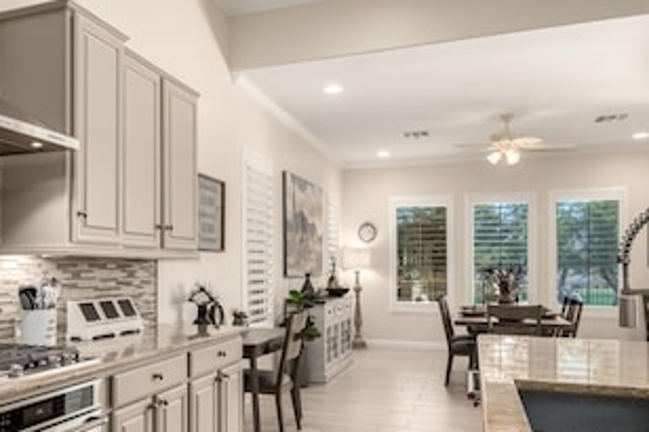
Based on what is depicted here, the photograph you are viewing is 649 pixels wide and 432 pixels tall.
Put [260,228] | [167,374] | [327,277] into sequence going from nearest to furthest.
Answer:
[167,374] → [260,228] → [327,277]

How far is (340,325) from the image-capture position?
761 cm

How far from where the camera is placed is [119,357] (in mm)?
2456

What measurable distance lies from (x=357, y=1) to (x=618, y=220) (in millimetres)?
5897

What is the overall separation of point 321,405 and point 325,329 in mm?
1219

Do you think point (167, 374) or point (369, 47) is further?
point (369, 47)

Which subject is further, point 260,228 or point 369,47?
point 260,228

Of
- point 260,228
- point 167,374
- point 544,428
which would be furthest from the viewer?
point 260,228

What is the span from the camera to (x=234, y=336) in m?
3.68

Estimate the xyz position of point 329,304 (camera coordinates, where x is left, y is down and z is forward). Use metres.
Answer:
(-0.02, 0.95, 7.05)

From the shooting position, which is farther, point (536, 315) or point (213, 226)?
point (536, 315)

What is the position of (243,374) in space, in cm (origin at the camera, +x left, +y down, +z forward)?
(54, 104, 422)

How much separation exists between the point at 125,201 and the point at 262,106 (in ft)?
11.4

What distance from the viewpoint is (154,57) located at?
4120 millimetres

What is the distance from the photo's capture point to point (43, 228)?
8.29 ft

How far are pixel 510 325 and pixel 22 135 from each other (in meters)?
5.43

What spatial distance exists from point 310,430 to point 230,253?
1504 millimetres

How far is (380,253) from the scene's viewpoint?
10134 millimetres

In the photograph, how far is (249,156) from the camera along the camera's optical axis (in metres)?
5.82

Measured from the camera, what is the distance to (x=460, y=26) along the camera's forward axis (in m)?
4.94

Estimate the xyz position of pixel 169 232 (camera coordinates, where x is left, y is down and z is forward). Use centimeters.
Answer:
(84, 9, 344)

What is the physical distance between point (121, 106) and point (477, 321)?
5.06 meters

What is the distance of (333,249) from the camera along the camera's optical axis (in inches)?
372
